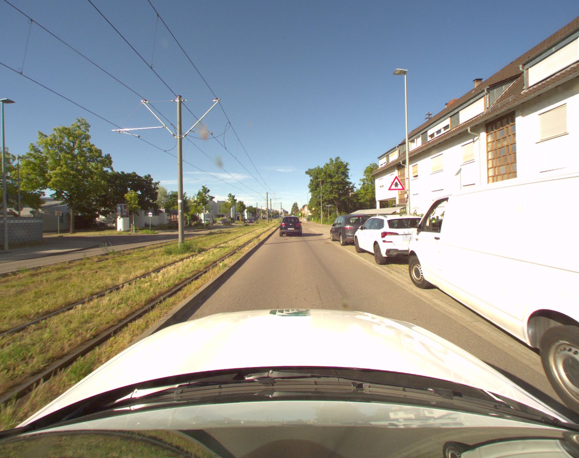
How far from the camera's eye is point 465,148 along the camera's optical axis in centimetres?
1676

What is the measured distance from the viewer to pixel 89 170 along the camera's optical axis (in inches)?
1307

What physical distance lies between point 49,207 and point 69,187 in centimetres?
2266

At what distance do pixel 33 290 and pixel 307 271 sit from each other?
668 centimetres

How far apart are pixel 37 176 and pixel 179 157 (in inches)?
1111

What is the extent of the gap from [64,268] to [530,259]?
38.4 feet

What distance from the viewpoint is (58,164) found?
30.2 meters

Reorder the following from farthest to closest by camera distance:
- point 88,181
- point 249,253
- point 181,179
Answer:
1. point 88,181
2. point 181,179
3. point 249,253

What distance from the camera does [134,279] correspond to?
6744 mm

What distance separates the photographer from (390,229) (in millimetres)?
7439

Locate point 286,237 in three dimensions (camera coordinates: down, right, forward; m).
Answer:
(0.65, -0.23, 18.90)

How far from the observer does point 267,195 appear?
57143mm

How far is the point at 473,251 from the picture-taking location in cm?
317

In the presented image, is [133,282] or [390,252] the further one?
[390,252]

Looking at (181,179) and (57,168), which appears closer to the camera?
(181,179)

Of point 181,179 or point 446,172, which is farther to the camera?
point 446,172

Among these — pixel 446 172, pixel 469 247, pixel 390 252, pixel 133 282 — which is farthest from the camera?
pixel 446 172

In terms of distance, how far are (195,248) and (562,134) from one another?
57.1 feet

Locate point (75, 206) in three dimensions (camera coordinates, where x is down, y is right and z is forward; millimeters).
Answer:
(-2870, -27836, 31855)

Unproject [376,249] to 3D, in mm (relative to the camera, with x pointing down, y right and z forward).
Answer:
(652, 2836, 8121)

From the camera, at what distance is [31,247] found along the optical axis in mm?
15899

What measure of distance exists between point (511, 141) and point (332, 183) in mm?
33947

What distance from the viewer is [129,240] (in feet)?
71.2
